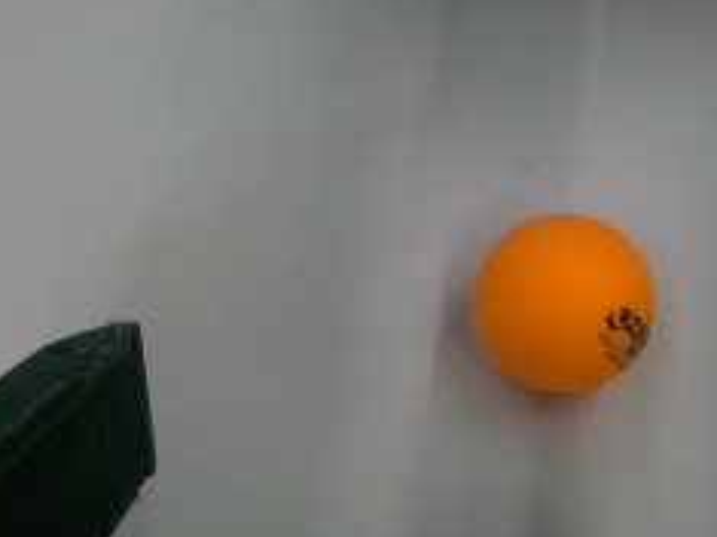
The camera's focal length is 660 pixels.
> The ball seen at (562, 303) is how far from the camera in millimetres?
Approx. 132 millimeters.
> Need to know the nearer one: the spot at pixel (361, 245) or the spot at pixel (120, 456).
The spot at pixel (120, 456).
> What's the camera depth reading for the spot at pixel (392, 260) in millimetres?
Approx. 182 millimeters.
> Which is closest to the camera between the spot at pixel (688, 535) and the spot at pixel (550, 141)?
The spot at pixel (688, 535).
